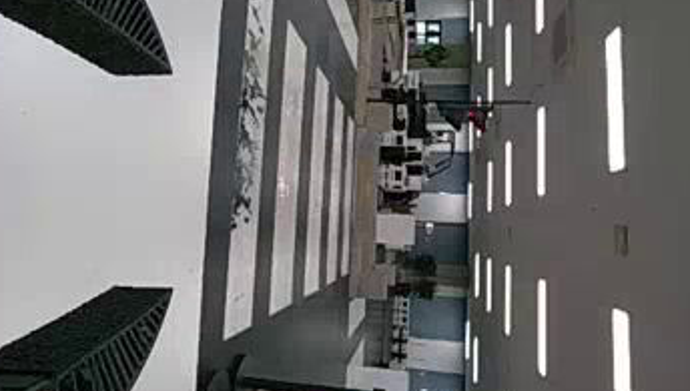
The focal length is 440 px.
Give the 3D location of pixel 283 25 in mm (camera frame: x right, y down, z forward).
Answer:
(-466, -1292, 3227)

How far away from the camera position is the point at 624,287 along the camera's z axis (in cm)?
366.0

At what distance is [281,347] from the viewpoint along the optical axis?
3.45 m

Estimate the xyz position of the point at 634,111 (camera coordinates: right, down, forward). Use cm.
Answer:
(232.2, -68.0, 356.8)

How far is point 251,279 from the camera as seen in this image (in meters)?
2.79

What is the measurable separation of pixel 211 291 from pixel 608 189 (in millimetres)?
3582

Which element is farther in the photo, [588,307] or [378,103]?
[378,103]

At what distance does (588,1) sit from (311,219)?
3719 millimetres

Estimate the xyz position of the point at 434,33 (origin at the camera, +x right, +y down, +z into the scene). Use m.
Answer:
(3.007, -5.525, 14.722)

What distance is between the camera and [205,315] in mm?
2207

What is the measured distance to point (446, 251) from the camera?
48.870 ft

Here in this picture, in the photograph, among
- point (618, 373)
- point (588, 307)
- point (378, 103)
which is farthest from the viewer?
point (378, 103)

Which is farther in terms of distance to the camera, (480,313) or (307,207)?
(480,313)

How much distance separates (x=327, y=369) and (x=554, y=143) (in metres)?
4.03

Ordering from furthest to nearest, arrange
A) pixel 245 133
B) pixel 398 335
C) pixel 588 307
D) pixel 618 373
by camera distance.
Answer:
pixel 398 335
pixel 588 307
pixel 618 373
pixel 245 133

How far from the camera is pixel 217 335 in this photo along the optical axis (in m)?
2.35

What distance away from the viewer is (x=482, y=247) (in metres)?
11.79

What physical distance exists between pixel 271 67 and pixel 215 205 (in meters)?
1.21

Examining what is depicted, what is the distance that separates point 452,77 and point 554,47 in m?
8.99

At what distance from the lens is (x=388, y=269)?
27.404ft

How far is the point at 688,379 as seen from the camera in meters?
2.82

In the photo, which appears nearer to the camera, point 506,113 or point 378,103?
point 378,103

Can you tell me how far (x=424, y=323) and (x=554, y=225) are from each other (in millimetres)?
10106
